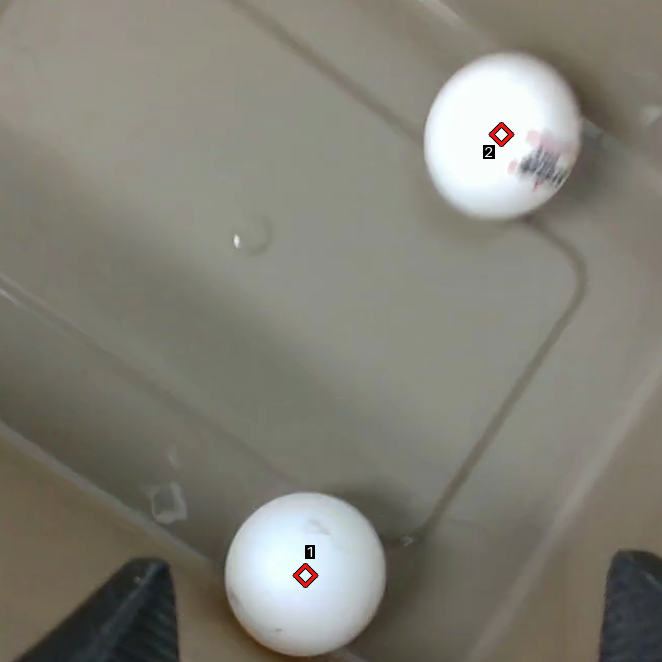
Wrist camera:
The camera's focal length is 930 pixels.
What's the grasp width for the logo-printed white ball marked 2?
4.1 centimeters
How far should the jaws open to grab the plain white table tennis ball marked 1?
4.0 centimeters
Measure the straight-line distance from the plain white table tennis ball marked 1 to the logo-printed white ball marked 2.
11.8 centimeters
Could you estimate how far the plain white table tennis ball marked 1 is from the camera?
21.8 centimeters
